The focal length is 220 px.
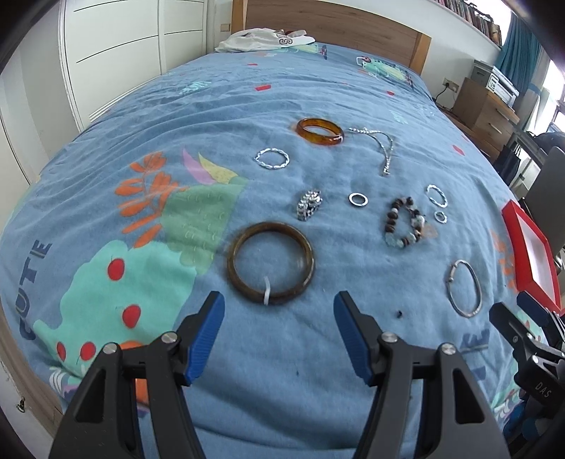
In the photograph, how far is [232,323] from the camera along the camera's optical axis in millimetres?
149

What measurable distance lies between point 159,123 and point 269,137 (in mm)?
206

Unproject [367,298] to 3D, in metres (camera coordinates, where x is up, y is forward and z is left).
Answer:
(-0.051, 0.168, -0.074)

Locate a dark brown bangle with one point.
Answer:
(270, 260)

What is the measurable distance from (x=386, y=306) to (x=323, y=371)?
0.077 m

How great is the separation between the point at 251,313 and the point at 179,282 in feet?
0.213

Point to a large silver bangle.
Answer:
(466,287)

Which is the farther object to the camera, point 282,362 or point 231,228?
point 231,228

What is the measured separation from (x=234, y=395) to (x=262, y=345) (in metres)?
0.043

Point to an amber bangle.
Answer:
(320, 130)

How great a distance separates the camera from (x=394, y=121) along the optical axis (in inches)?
15.82

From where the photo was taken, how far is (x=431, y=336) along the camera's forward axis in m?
0.146

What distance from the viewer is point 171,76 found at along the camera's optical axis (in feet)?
1.802

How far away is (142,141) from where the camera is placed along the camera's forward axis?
268mm

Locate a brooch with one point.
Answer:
(310, 204)

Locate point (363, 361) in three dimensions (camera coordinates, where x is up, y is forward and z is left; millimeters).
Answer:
(-47, 68, -32)

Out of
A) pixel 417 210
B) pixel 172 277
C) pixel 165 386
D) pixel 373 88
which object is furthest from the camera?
pixel 373 88

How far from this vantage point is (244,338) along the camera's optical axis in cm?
14.3

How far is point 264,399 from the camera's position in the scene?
11.6cm

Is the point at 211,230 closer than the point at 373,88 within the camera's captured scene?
Yes

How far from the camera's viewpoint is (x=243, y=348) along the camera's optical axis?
0.139m
